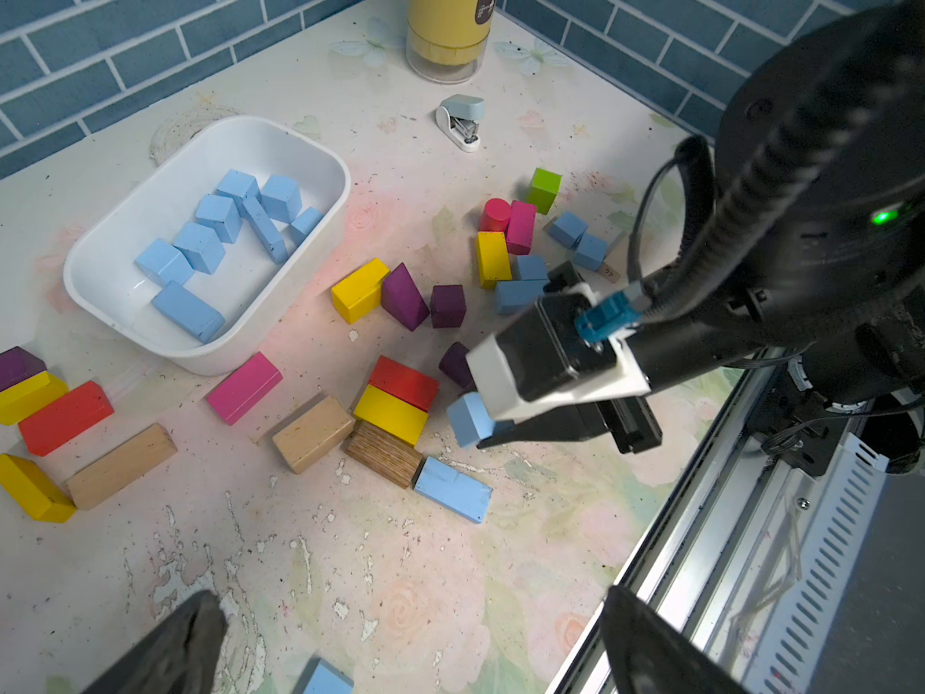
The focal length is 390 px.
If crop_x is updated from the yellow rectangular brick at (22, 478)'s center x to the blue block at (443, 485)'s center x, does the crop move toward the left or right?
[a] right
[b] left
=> a
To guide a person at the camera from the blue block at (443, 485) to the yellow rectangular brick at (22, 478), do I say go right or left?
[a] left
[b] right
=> a
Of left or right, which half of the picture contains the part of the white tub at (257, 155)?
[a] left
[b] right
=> a
